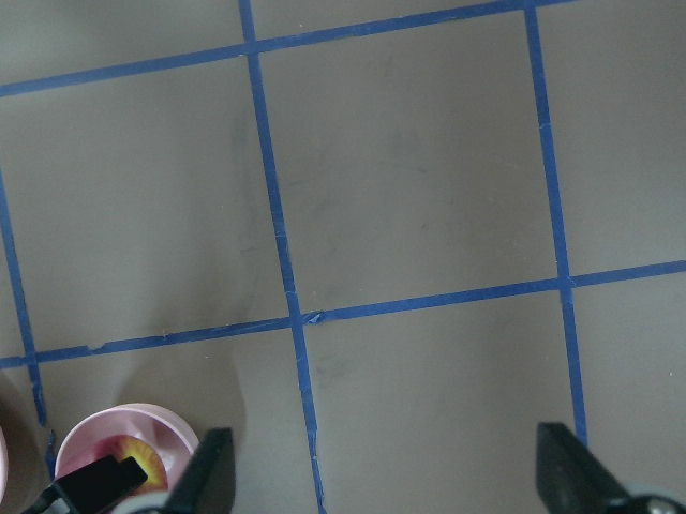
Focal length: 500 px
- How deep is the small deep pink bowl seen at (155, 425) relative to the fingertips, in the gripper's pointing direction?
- 9.5 inches
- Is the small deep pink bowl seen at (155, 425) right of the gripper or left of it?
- left
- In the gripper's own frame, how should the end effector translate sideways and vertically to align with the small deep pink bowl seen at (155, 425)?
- 6.8 inches to the left and 4.2 inches down
